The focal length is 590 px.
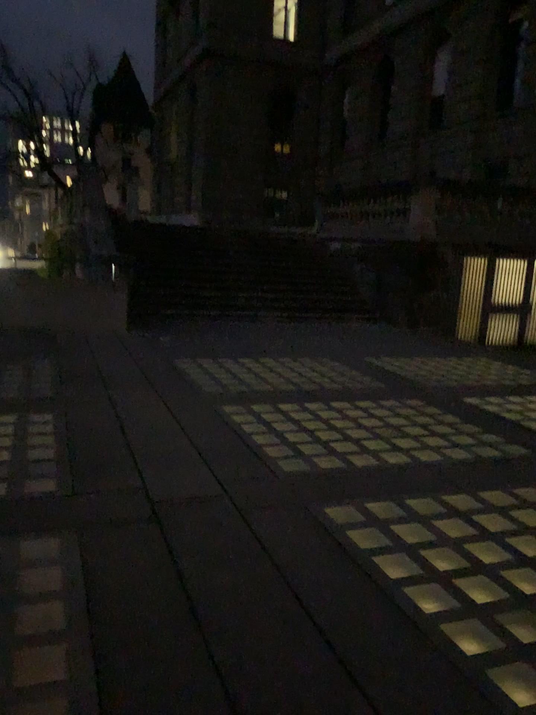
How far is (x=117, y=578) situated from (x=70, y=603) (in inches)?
9.3

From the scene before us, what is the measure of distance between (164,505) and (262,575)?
2.75 feet

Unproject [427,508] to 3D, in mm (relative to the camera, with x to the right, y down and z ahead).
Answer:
(925, 916, 3412)

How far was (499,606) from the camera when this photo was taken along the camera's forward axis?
2484 millimetres

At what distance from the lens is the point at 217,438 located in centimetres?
437

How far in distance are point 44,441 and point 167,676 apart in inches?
97.1

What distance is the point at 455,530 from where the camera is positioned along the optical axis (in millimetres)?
3143

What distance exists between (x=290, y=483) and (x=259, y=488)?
0.72ft

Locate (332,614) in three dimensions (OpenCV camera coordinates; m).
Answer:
(0.26, 1.06, 2.36)

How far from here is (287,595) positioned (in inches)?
97.3

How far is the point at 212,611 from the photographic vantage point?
2.33m

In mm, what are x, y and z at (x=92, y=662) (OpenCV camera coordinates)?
(-596, 1064, 2014)

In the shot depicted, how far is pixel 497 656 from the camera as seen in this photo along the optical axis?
2.19 metres

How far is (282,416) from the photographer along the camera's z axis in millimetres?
4930

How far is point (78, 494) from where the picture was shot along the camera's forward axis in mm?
3295

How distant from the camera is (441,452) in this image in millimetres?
4320

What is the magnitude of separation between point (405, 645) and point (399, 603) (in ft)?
0.84
